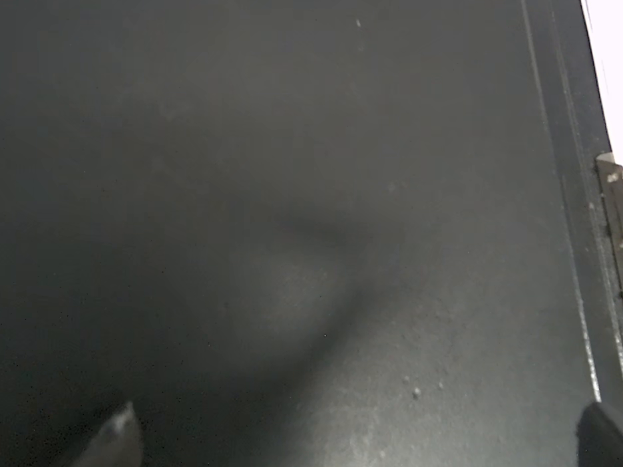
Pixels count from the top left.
Pixel (x=113, y=136) is at a depth of 10 cm.
Pixel (x=592, y=386) and pixel (x=175, y=108) differ in depth, and the closer of them is pixel (x=175, y=108).
Measured from the camera, pixel (x=351, y=394) is 13 cm away.
Going straight from pixel (x=220, y=275) to pixel (x=351, y=394) covers 5 cm.
Weighing pixel (x=40, y=290) against pixel (x=402, y=325) for camera distance, the nearer is pixel (x=40, y=290).
Pixel (x=40, y=290) lies at a distance from pixel (x=402, y=325) of about 9 cm.
